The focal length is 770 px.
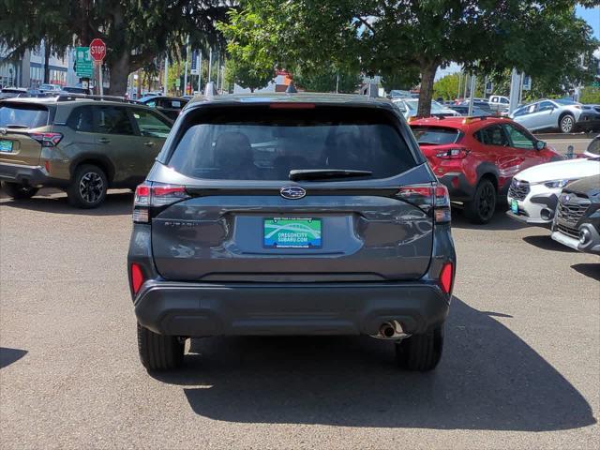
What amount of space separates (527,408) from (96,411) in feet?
8.54

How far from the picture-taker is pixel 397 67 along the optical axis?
17.3 metres

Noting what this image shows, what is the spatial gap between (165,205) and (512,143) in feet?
32.5

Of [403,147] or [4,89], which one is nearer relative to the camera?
[403,147]

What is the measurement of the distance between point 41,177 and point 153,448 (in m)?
8.88

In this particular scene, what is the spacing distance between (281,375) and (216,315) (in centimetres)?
113

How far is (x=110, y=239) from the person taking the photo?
10.3 meters

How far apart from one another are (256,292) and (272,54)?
13.7m

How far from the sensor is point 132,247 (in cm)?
448

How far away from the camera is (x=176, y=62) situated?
27031 mm

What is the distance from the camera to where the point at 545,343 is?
20.1 ft

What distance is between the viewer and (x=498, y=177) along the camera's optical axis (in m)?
12.7

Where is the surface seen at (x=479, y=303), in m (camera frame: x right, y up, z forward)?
(1.71, -0.75, 7.35)

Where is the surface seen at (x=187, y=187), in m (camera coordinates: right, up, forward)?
(-0.64, 0.21, 4.39)

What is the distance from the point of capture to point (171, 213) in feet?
14.4

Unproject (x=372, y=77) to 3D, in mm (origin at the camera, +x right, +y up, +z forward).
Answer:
(1675, 3404, 17750)

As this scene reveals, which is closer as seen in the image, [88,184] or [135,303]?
[135,303]

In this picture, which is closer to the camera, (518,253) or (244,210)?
(244,210)

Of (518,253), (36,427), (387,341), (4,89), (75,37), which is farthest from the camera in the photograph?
(4,89)

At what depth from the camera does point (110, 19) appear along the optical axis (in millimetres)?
24375

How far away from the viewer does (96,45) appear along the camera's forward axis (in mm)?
19359

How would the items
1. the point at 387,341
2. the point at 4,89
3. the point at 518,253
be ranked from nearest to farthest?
the point at 387,341 < the point at 518,253 < the point at 4,89

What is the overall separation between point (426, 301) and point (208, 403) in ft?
4.82
